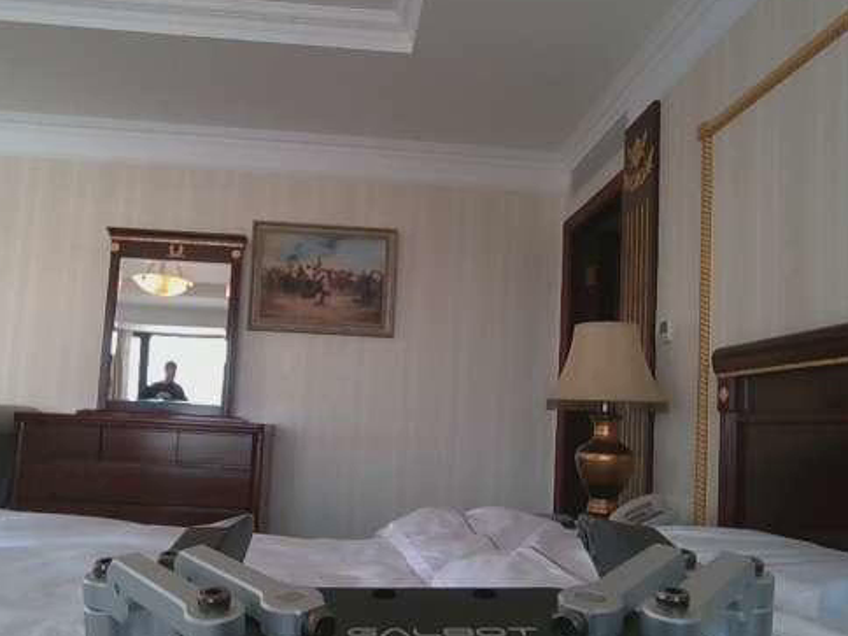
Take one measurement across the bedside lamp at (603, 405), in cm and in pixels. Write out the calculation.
Real size: about 57.1 cm
Endpoints: (579, 473), (633, 325)
Size in pixels = sqrt((633 - 579)^2 + (473 - 325)^2) = 158 px
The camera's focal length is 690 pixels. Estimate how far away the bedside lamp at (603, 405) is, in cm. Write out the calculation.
Depth = focal length * real size / size in pixels = 690 * 57.1 / 158 = 249.4 cm
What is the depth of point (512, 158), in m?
3.874
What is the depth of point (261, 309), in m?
3.717
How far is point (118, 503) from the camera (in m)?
3.143
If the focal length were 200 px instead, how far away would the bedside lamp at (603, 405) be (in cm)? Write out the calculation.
Depth = focal length * real size / size in pixels = 200 * 57.1 / 158 = 72.3 cm
